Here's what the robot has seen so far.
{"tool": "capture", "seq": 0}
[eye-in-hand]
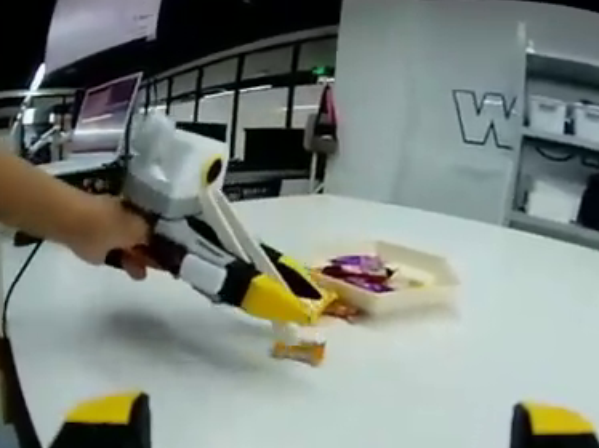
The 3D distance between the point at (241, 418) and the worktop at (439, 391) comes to fifteen centimetres.
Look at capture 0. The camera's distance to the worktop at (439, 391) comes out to twenty-one centimetres.
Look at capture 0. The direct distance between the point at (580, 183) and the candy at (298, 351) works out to two hundred fifty-eight centimetres.
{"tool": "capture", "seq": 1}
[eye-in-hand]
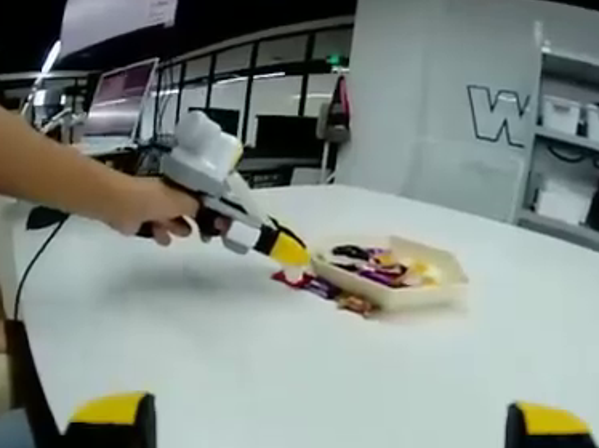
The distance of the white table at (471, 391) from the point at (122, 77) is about one hundred four centimetres.
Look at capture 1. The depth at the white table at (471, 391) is twenty-two centimetres.
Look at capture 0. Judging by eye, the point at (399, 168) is two hundred fifty-nine centimetres from the camera.
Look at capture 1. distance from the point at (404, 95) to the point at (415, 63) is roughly twenty-nine centimetres
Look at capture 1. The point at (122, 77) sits eighty-one centimetres from the camera.
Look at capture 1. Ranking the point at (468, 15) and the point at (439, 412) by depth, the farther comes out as the point at (468, 15).
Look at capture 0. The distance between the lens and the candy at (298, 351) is twenty-five centimetres.
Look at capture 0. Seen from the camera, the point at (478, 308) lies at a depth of thirty-six centimetres.
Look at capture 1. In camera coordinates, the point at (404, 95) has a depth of two hundred forty-one centimetres.
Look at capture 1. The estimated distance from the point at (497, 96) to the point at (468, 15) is seventy-eight centimetres.
